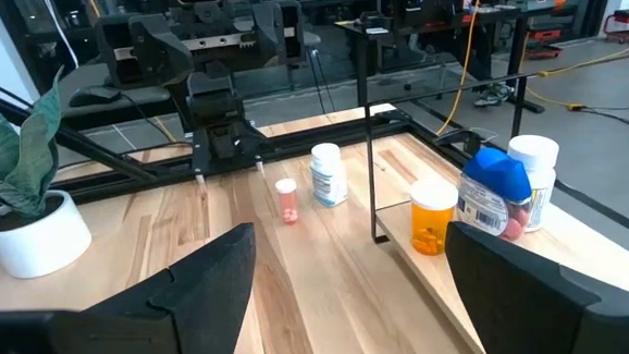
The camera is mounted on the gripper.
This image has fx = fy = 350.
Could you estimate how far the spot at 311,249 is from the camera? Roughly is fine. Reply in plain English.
That's 46 cm.
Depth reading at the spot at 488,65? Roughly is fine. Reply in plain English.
295 cm or so.
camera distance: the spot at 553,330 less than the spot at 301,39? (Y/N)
Y
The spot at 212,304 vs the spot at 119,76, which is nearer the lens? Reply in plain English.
That would be the spot at 212,304.
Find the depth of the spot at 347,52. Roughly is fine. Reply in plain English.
Depth: 350 cm.
